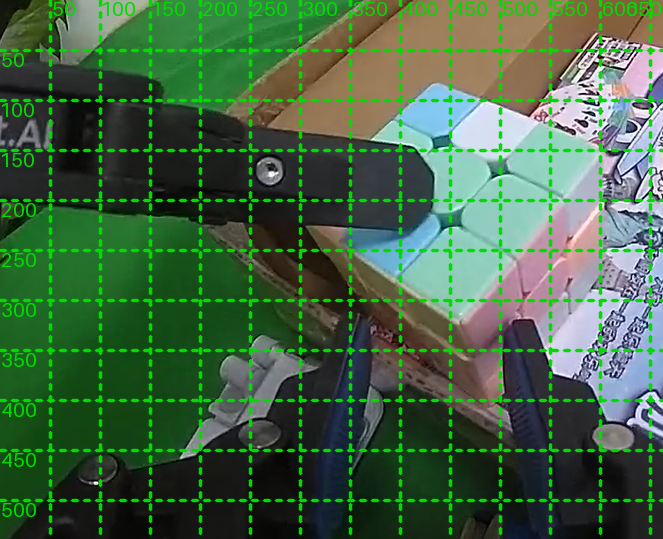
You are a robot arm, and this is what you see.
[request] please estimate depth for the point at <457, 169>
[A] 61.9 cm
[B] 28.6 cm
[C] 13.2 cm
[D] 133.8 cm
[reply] [C] 13.2 cm
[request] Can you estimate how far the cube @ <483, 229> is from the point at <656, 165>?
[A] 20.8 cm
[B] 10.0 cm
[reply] [B] 10.0 cm
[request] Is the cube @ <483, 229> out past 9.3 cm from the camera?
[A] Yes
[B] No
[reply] [A] Yes
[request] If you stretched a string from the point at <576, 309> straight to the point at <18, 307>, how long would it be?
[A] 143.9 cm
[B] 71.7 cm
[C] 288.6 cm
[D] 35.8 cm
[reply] [D] 35.8 cm
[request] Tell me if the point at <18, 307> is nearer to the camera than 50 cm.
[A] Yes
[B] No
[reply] [A] Yes
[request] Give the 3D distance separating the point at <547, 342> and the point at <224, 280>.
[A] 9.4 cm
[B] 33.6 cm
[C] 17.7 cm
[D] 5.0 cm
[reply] [C] 17.7 cm
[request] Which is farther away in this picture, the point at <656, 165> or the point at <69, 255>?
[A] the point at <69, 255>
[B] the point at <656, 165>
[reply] [A] the point at <69, 255>
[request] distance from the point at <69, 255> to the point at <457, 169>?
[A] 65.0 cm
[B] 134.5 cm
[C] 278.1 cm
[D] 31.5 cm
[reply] [D] 31.5 cm
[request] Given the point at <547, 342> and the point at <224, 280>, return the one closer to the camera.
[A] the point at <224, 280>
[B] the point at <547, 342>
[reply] [B] the point at <547, 342>
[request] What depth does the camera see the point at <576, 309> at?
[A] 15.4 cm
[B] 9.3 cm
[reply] [A] 15.4 cm
